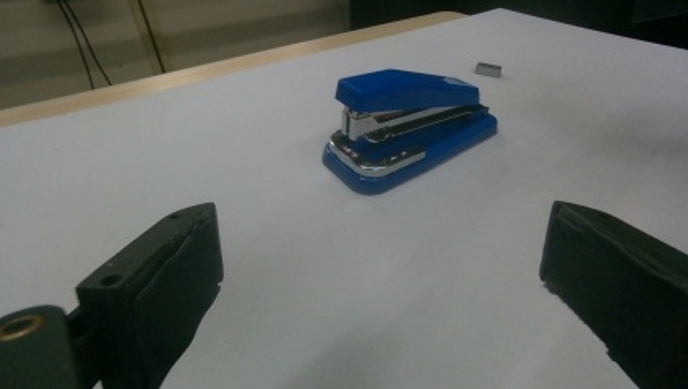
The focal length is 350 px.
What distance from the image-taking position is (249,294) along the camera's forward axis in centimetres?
16.4

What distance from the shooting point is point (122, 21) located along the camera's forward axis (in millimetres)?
1160

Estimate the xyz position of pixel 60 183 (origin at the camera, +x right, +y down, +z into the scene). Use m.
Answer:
(-0.182, -0.007, 0.224)

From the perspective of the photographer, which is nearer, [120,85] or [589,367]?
[589,367]

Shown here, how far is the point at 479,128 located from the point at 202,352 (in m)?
0.23

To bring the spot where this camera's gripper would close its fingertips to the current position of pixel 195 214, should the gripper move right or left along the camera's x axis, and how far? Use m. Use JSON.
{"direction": "left", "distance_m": 0.044}

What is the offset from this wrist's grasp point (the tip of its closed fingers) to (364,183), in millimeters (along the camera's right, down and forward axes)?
(2, -14, 100)

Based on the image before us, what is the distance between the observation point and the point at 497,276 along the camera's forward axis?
171 millimetres

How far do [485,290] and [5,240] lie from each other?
250 millimetres

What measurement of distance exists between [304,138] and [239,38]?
1.38 m

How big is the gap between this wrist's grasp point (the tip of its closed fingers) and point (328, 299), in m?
0.07

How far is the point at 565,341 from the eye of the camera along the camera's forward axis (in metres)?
0.15

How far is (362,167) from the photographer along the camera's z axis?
0.694 ft

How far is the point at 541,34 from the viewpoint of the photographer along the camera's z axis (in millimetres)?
450

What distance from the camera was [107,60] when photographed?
1.19 meters

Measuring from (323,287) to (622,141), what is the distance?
0.833 ft

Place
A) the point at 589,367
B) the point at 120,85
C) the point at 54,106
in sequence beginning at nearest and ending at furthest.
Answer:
the point at 589,367, the point at 54,106, the point at 120,85

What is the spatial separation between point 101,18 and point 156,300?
1.42 m

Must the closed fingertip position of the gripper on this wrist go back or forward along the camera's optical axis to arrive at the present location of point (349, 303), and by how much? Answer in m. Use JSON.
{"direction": "forward", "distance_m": 0.047}

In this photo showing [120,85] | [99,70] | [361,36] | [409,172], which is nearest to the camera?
[409,172]

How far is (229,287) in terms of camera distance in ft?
0.55

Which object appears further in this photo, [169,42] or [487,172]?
[169,42]

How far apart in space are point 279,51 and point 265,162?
294mm

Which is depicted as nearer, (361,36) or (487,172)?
(487,172)

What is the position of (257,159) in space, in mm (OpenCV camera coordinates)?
(-61, -25, 245)

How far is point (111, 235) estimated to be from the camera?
19.1cm

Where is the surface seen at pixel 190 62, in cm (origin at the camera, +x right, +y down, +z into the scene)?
(-59.8, -51.7, 136.4)
